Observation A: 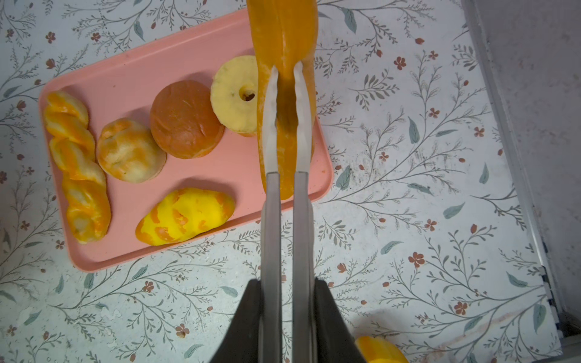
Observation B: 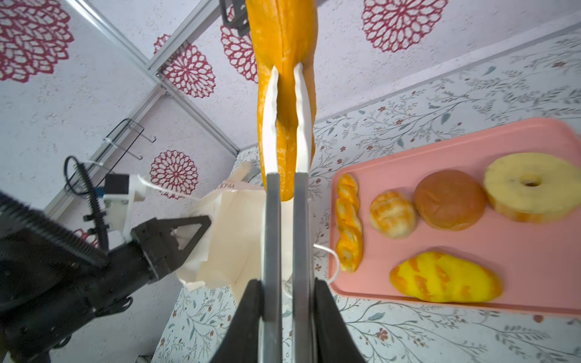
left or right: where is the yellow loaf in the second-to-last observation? left
